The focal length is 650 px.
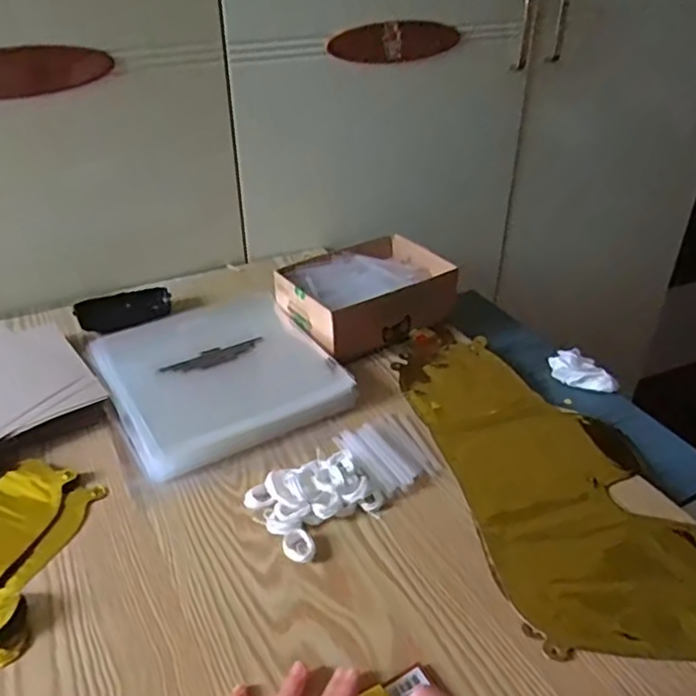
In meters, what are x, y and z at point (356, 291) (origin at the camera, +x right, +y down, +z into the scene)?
(0.010, -0.065, 0.744)

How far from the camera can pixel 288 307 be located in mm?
748

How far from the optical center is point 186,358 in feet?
2.29

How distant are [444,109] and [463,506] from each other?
676 millimetres

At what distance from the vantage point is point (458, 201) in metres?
1.12

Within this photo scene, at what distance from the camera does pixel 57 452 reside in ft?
2.00

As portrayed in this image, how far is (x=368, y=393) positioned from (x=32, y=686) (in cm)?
38.4

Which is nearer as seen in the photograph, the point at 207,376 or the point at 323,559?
the point at 323,559

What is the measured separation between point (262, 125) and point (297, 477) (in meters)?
0.58

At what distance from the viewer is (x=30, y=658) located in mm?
443

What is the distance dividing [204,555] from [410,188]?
0.74 metres

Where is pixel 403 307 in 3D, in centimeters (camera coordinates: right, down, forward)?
(6.4, -4.6, 74.6)

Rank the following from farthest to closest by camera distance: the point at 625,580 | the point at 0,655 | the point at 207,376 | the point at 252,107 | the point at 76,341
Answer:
1. the point at 252,107
2. the point at 76,341
3. the point at 207,376
4. the point at 625,580
5. the point at 0,655

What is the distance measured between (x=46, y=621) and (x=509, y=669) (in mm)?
328

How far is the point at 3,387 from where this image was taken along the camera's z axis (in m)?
0.65

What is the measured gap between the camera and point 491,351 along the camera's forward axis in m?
0.75

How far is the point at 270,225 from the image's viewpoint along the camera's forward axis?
3.345 feet

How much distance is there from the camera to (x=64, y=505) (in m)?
0.55

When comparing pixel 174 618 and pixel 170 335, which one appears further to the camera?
pixel 170 335

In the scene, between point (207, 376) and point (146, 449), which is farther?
point (207, 376)

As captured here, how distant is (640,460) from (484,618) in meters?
0.26

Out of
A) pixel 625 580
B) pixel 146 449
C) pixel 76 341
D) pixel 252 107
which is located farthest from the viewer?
pixel 252 107

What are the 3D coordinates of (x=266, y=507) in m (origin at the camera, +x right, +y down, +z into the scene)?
(-0.068, 0.134, 0.542)
